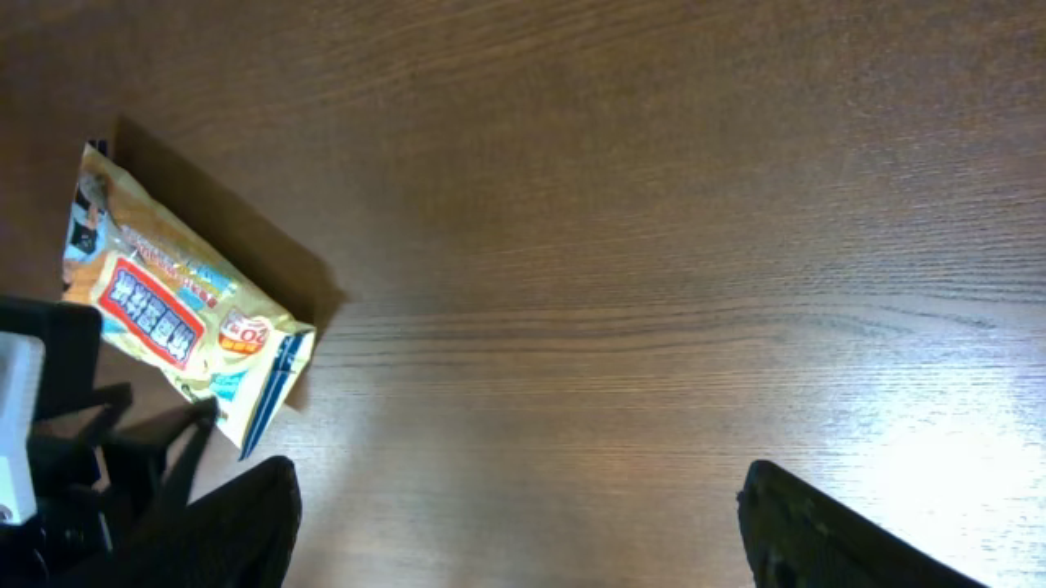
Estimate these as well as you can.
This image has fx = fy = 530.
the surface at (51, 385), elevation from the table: 7.2 inches
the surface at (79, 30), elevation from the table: 0.0 inches
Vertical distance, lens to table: 11.7 inches
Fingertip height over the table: 8.7 inches
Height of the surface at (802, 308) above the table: 0.0 inches
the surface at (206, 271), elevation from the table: 1.5 inches
